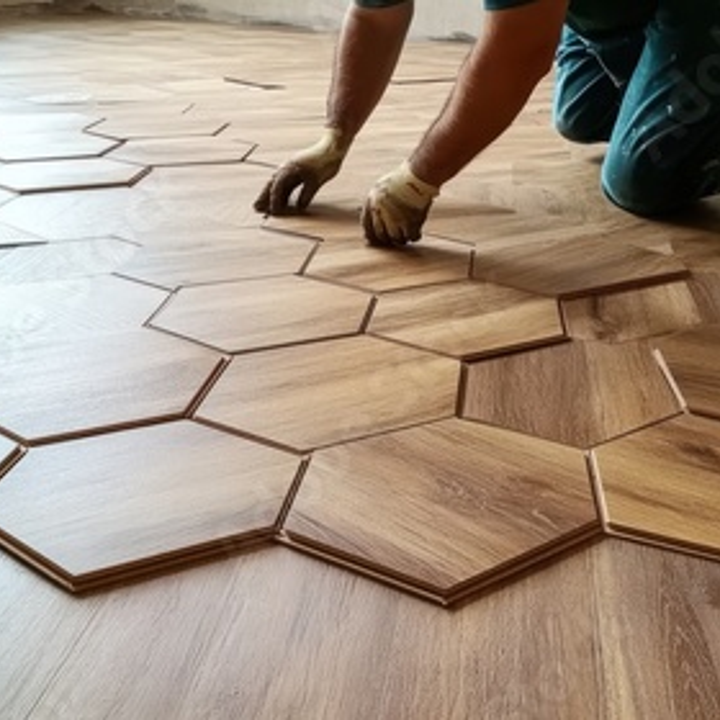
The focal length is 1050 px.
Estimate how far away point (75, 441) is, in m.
1.09
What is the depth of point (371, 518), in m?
1.00
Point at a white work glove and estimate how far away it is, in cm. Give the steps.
Location: (304, 176)
Edges: (261, 212), (348, 140)
Apparent size = sqrt((348 - 261)**2 + (212 - 140)**2) = 113 px
True size ~ 19.5 cm
Depth = focal length * true size / apparent size = 1050 * 19.5 / 113 = 181.2 cm
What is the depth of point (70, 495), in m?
1.01
